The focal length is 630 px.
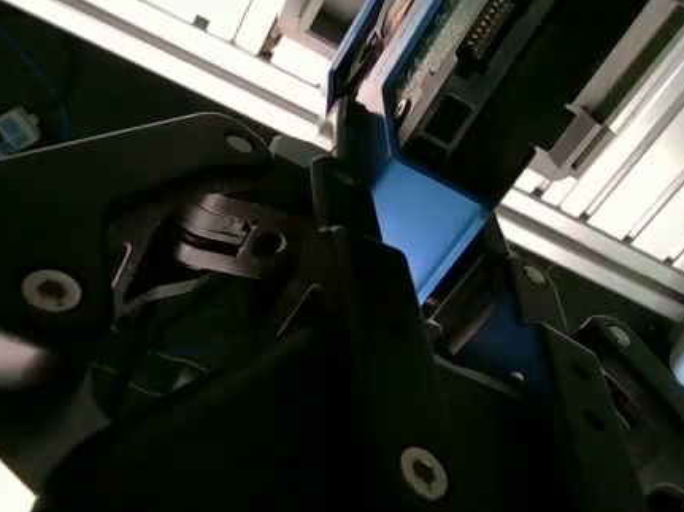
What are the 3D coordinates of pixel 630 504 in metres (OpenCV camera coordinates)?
(0.036, 0.031, 0.079)

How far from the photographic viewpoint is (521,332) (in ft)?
0.36

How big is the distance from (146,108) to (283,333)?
1.26 metres

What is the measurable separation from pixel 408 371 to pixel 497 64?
64 mm

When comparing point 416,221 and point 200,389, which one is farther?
point 416,221

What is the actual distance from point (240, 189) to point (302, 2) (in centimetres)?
25.7

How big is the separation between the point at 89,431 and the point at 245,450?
17 millimetres

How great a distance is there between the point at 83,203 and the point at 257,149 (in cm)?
3.8

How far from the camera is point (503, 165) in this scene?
0.12 metres

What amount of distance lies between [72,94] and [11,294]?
131.1cm

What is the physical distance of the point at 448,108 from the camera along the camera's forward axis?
4.71 inches

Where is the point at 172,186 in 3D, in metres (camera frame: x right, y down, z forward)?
(-0.026, -0.011, 0.094)

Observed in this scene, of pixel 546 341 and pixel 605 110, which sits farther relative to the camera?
pixel 605 110

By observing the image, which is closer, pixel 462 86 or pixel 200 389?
pixel 200 389

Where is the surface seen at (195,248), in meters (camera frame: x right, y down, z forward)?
(-0.025, -0.001, 0.106)

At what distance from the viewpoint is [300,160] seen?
0.12 metres

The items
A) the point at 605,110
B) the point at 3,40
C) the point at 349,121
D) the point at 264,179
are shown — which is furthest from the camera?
the point at 3,40

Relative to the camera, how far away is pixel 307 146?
0.13 metres

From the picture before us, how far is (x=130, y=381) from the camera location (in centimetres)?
159.2

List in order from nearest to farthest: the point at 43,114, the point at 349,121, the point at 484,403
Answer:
1. the point at 484,403
2. the point at 349,121
3. the point at 43,114

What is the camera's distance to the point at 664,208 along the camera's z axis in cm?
42.4

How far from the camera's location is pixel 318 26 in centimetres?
32.9

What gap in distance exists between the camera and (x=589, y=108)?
371 millimetres
